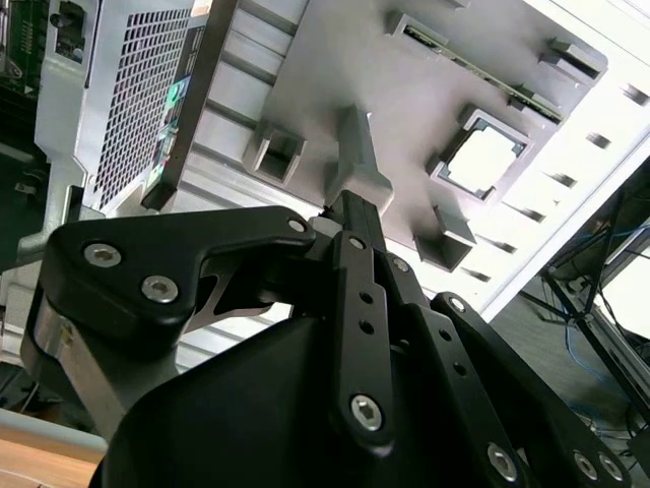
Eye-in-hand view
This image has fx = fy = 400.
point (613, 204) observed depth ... 1247mm
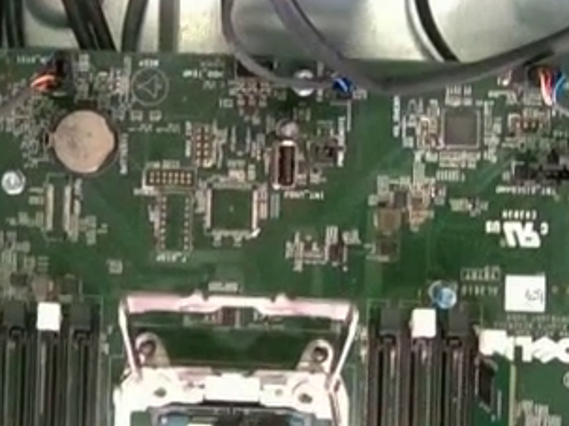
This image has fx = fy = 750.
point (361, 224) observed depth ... 249mm
